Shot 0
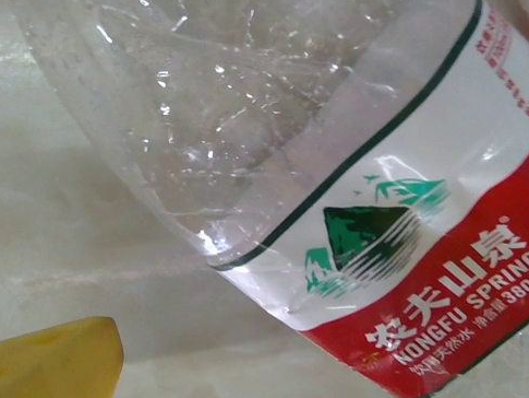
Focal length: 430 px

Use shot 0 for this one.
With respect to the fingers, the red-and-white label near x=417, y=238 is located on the right.
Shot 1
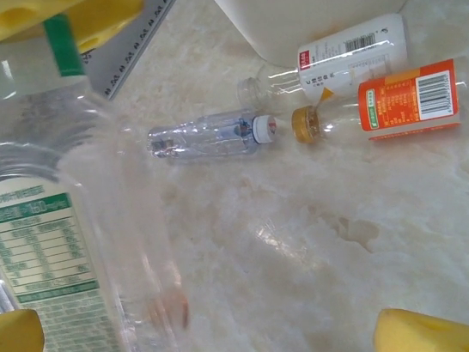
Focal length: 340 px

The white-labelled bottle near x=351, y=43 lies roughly 0.34 m from the fingertips.
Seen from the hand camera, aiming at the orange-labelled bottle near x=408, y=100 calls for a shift up.
